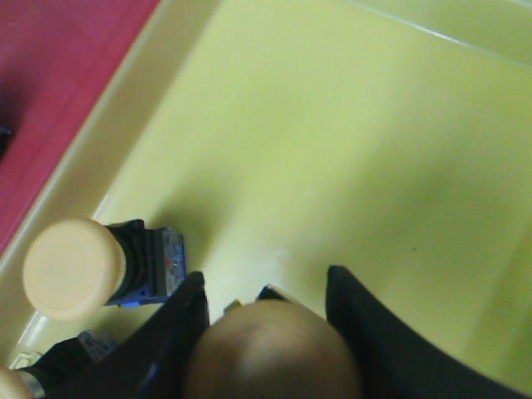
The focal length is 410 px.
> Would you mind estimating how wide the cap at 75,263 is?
The cap at 75,263: about 3.8 cm.
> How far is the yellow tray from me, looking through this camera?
About 22.7 cm from the camera.
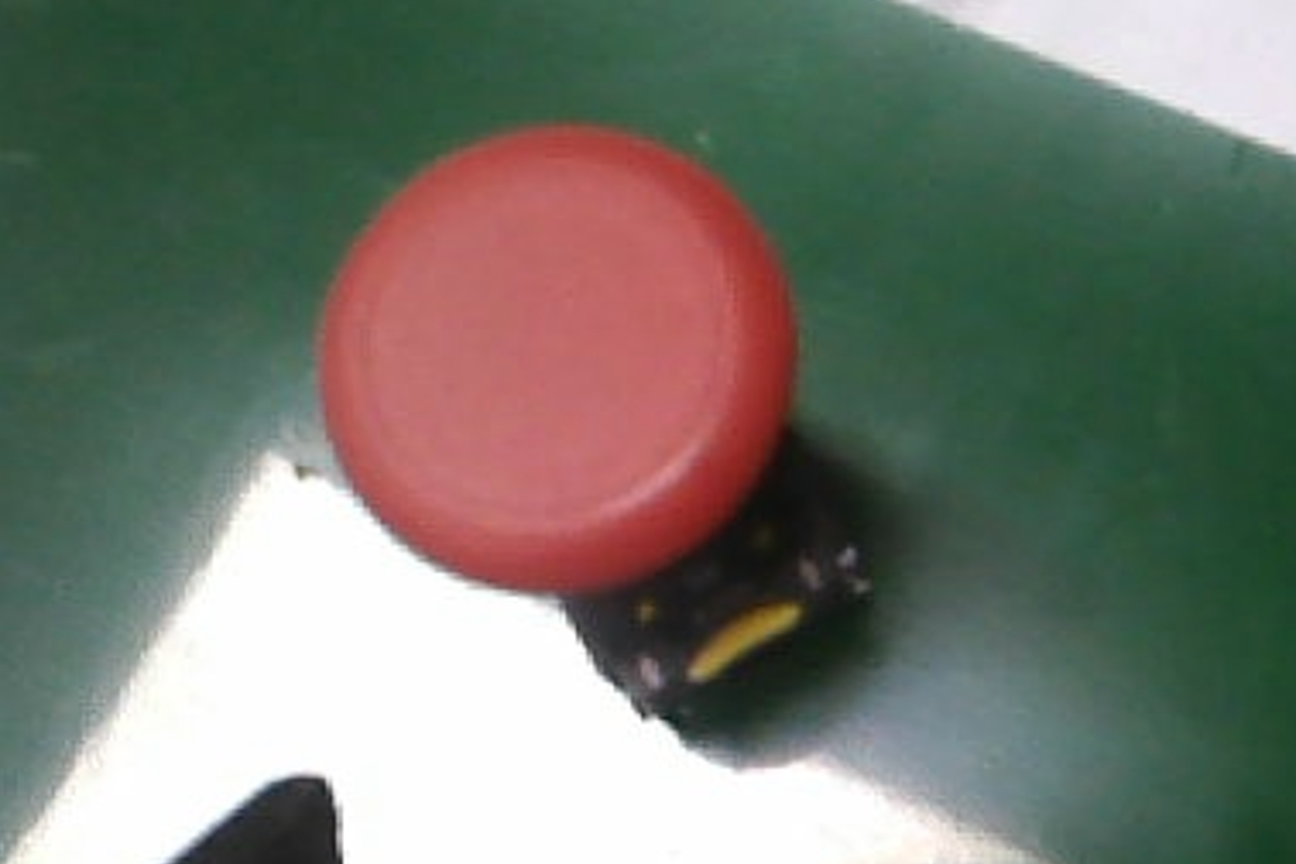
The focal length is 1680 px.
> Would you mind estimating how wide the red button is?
The red button: about 3.7 cm.
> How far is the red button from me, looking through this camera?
About 13.2 cm from the camera.
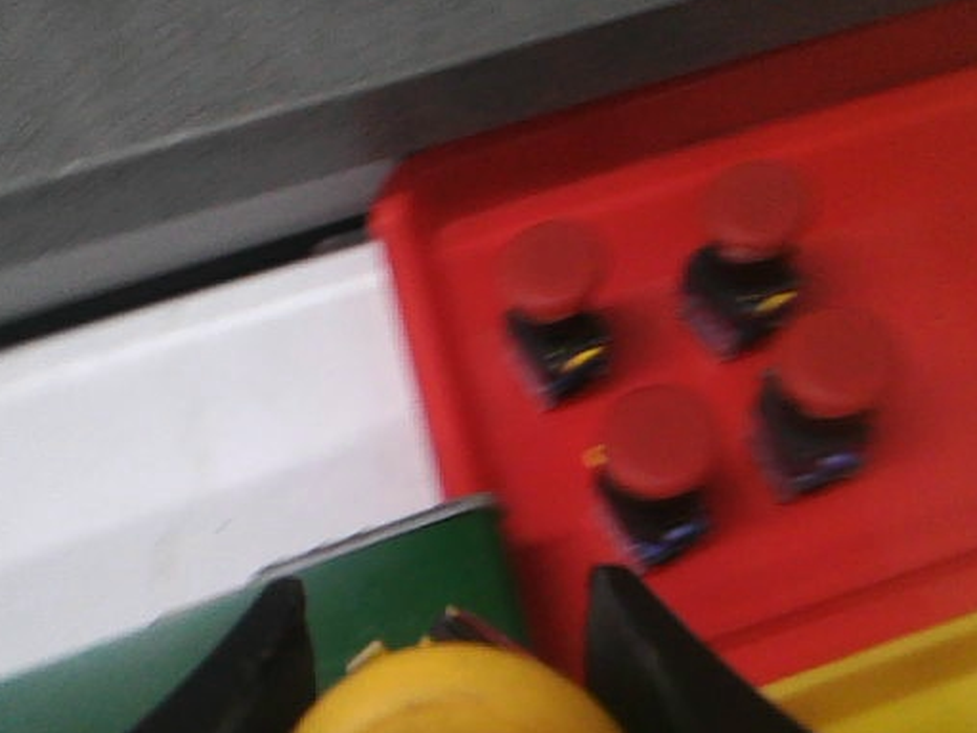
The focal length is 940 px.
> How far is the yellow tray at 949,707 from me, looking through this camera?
About 31.7 cm from the camera.
